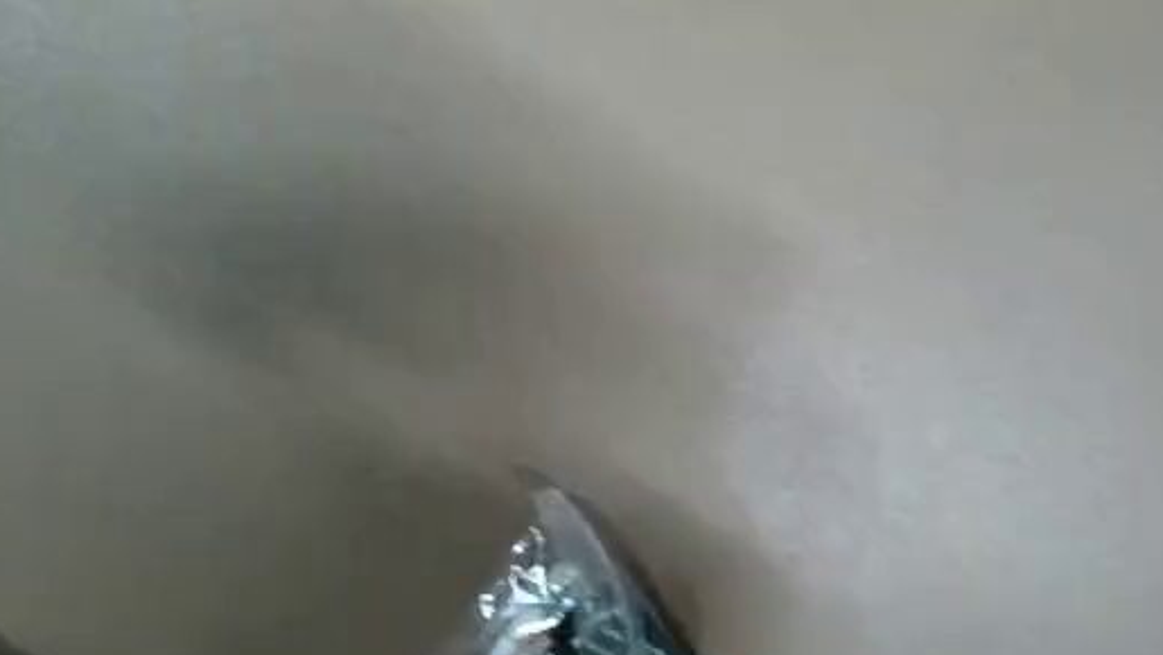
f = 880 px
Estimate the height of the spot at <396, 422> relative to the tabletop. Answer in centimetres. 0.0 centimetres.
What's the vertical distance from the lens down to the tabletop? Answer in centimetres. 18.5 centimetres.
